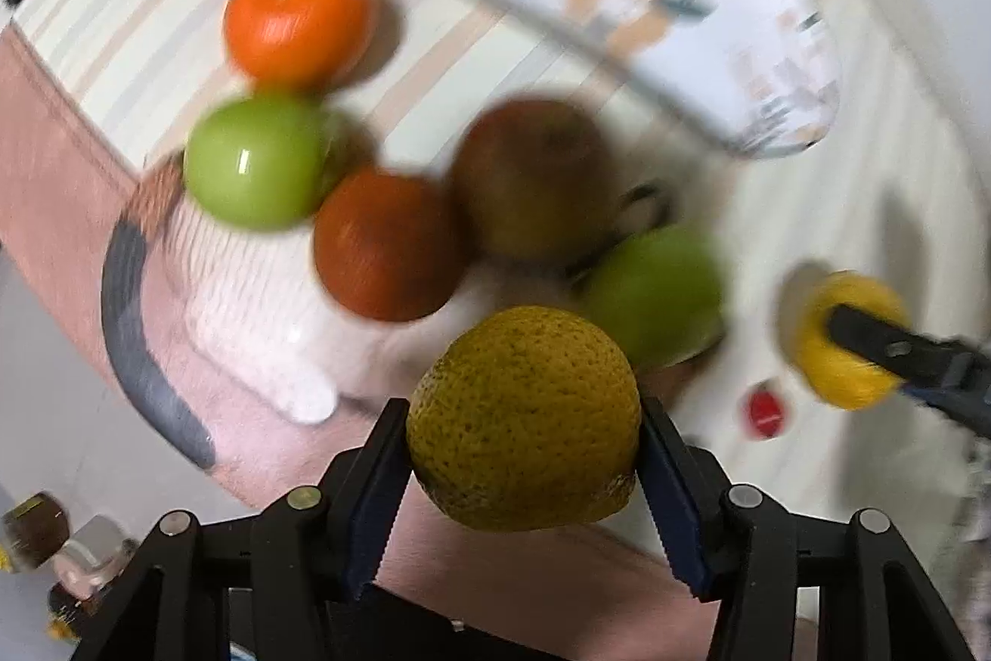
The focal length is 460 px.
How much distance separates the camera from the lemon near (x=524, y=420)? 91 mm
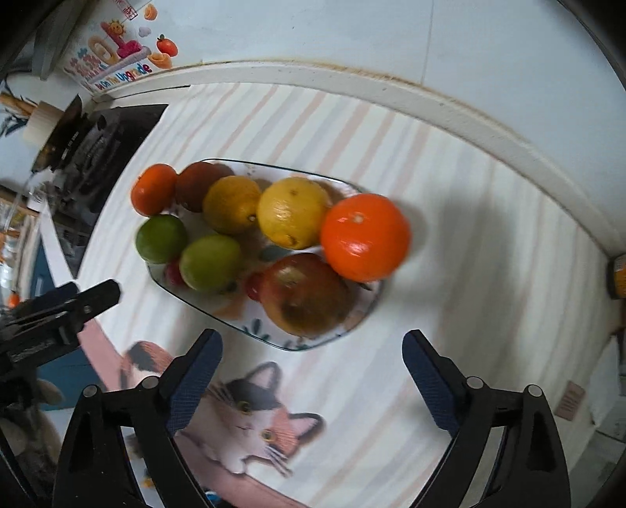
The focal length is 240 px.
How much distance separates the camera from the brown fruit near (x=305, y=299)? 160 mm
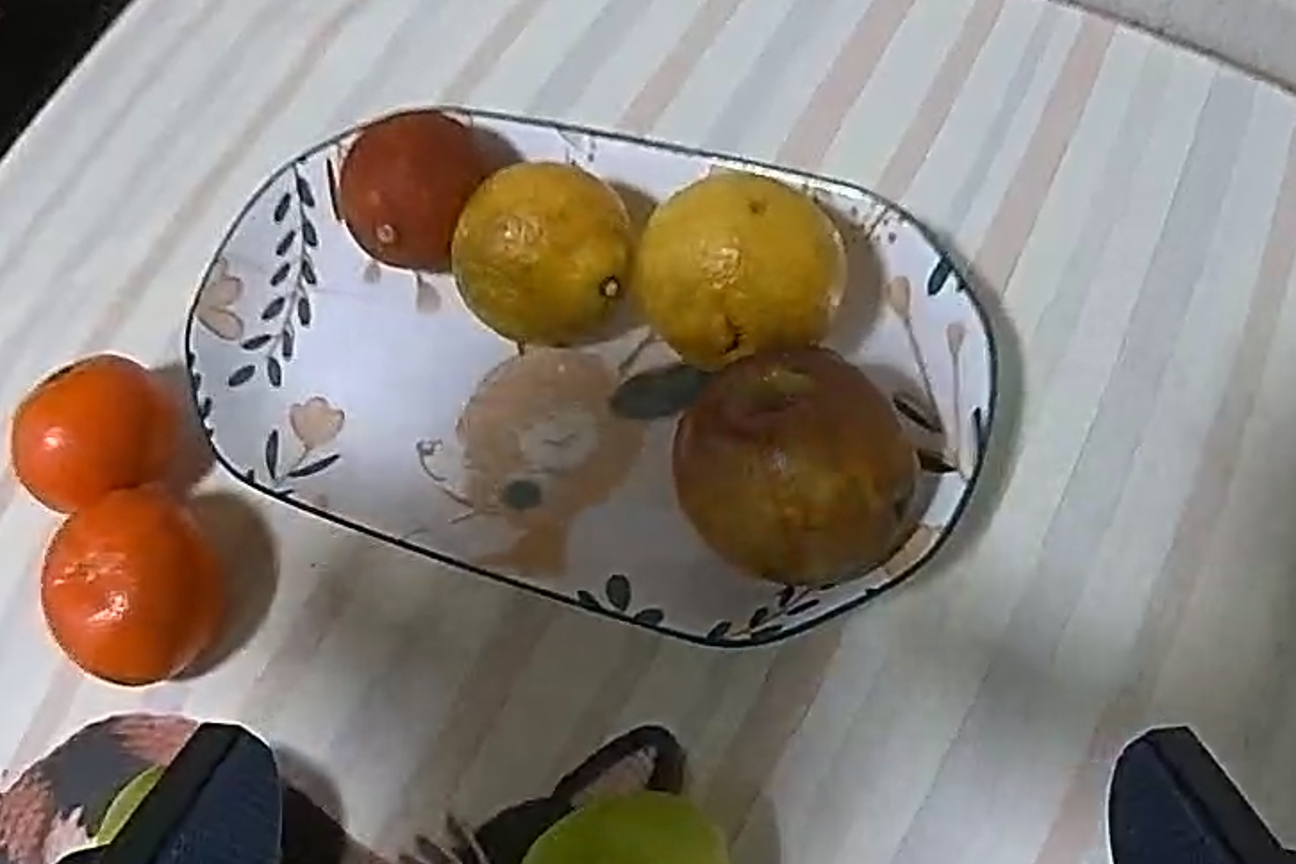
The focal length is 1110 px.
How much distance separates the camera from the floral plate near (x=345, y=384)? 375 mm
